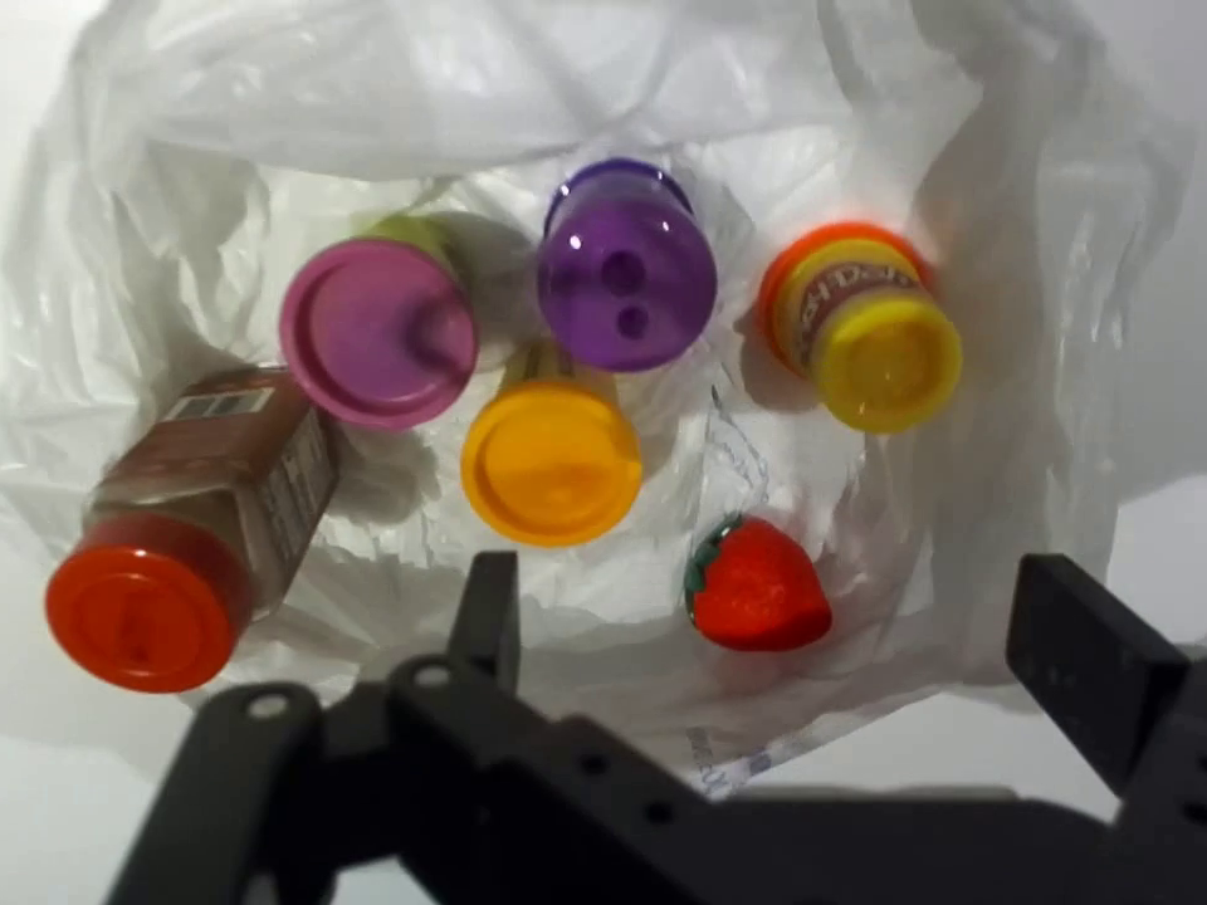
Question: For a two-finger grasp, how wide is the strawberry @ (761, 588)? I need it in cm.
Answer: 4.4 centimetres

